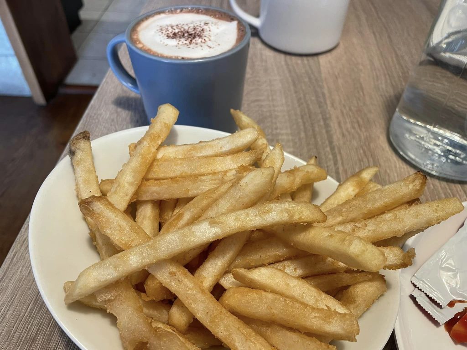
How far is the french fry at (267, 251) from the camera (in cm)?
16.6
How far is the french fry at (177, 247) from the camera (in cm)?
14.5
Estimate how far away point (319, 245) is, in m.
0.15
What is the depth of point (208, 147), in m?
0.19
